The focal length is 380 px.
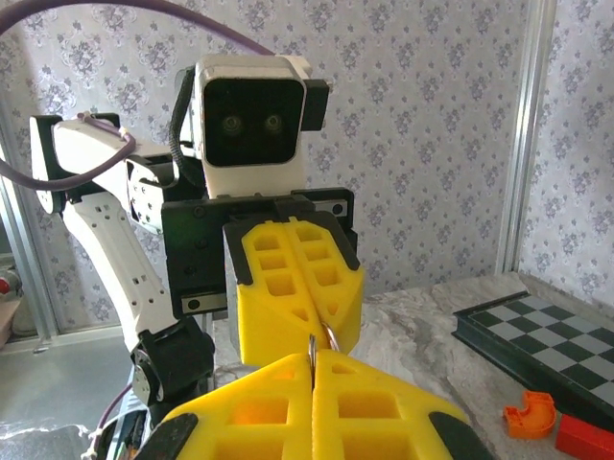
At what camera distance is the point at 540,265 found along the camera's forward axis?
86.3 centimetres

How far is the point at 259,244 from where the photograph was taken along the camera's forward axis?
0.157 meters

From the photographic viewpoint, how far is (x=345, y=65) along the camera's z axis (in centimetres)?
71.2

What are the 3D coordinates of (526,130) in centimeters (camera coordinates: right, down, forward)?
(48.7, -22.3, 83.1)

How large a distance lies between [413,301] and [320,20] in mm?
573

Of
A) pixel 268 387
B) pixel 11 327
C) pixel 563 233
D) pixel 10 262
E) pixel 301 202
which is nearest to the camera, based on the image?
pixel 268 387

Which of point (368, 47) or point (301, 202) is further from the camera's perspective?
point (368, 47)

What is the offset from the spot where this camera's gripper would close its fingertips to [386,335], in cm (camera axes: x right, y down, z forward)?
(13.6, 15.1, 56.8)

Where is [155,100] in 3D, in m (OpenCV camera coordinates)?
(-0.265, -0.227, 0.647)

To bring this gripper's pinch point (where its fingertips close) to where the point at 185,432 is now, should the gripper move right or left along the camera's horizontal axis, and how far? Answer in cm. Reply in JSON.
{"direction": "left", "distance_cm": 2.1}

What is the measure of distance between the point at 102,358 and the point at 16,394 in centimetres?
11.7

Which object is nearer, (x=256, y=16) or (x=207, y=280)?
(x=207, y=280)

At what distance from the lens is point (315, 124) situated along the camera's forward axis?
6.94 inches

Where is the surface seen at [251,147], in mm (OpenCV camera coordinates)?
(-25, -37, 166)

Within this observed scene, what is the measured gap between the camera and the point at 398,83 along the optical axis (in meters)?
0.750

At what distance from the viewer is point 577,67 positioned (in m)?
0.729

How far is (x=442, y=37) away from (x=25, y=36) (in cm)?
73.3

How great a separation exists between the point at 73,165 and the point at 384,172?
22.63 inches

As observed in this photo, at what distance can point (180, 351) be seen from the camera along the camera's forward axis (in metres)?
0.428

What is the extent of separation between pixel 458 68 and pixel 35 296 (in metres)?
0.928

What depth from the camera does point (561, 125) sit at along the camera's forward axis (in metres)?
0.773

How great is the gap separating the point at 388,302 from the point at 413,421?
0.740m

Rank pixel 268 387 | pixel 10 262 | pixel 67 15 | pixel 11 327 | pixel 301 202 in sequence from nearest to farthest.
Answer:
pixel 268 387
pixel 301 202
pixel 67 15
pixel 11 327
pixel 10 262

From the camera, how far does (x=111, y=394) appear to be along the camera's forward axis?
547mm

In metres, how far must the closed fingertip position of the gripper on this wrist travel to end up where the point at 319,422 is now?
0.032

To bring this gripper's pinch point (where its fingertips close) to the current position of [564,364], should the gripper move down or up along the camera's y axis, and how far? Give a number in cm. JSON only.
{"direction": "down", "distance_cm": 14.9}

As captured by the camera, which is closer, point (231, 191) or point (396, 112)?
point (231, 191)
